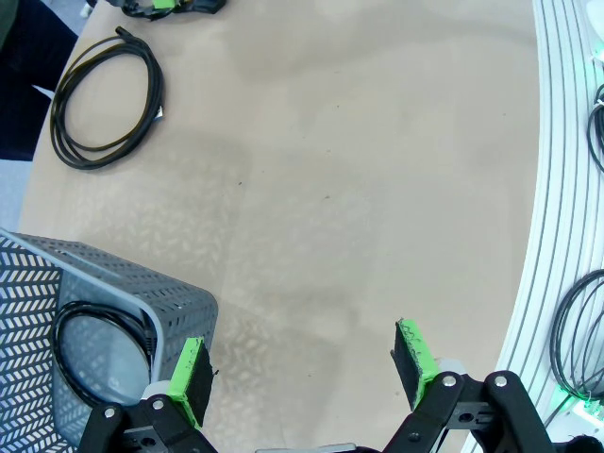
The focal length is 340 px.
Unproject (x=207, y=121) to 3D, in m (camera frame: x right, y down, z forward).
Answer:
(-0.096, -0.111, 0.325)

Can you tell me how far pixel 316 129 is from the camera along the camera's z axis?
0.31 metres

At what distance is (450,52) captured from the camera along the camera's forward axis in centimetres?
30.4

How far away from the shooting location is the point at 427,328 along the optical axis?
0.30 metres

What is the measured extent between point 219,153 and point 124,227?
13.0 cm

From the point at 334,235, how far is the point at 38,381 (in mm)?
397

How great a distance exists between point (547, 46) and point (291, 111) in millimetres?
507

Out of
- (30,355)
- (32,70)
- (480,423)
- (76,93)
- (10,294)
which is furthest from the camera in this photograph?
(32,70)

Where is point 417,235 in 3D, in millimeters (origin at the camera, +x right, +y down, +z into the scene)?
(106, 4, 301)

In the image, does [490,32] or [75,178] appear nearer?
[490,32]

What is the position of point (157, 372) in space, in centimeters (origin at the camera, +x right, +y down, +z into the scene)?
(-8.9, 8.7, 18.6)

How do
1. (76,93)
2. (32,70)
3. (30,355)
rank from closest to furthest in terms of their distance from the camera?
1. (30,355)
2. (76,93)
3. (32,70)

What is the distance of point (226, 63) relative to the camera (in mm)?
326

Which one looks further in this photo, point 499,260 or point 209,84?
point 209,84

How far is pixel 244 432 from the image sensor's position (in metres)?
0.31

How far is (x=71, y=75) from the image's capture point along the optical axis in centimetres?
33.5

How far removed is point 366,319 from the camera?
11.87 inches

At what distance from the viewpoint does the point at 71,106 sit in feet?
1.14

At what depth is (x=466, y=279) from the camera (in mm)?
294

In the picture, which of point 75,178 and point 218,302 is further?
point 75,178

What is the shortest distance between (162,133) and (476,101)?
1.070 feet

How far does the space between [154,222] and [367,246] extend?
0.21 metres

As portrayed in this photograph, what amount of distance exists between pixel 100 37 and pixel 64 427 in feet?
1.73
